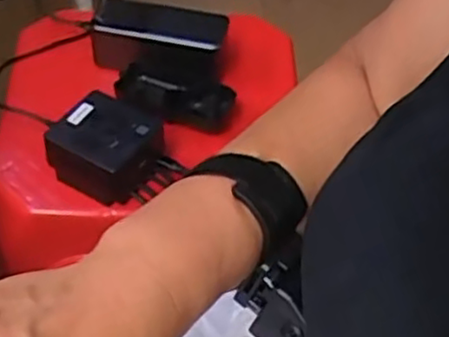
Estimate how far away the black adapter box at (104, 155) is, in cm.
58.6
